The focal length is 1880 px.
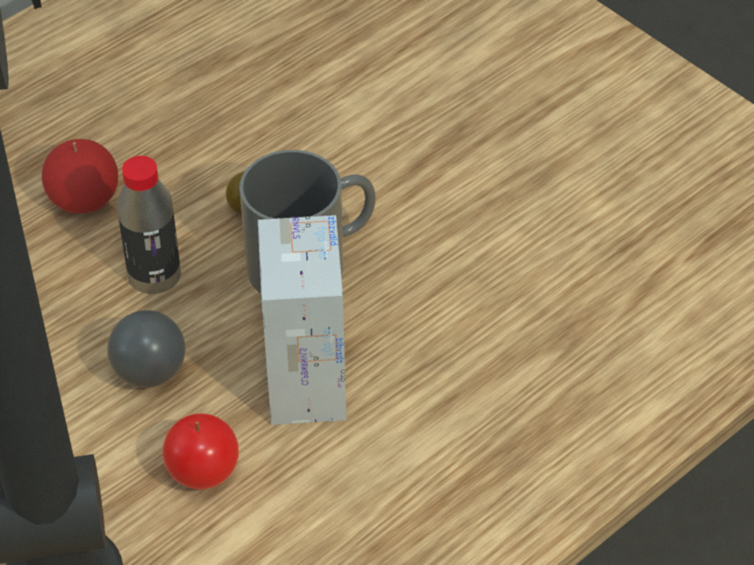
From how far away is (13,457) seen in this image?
4.244ft

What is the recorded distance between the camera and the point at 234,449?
5.029 feet

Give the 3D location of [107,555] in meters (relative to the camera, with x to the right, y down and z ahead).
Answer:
(-0.210, 0.214, 1.471)

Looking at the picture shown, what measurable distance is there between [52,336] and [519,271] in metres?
0.424

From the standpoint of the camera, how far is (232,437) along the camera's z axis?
1535 mm

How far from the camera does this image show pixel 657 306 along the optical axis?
1.684 m

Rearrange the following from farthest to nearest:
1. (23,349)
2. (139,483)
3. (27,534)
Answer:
(139,483), (27,534), (23,349)

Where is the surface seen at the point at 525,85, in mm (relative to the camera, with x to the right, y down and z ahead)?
(148, -196, 1875)

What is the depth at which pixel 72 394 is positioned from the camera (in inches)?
63.82

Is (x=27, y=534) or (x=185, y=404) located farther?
(x=185, y=404)

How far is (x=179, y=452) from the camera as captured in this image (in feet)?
4.981

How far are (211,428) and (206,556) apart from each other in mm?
103

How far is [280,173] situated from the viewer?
1683mm

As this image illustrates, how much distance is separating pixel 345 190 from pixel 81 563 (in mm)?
506

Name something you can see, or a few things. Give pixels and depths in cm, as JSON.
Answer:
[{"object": "bottle", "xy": [148, 227], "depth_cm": 163.1}]

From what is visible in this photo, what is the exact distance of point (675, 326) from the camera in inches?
65.70

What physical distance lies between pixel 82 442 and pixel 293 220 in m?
0.265

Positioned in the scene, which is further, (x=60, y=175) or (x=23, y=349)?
(x=60, y=175)
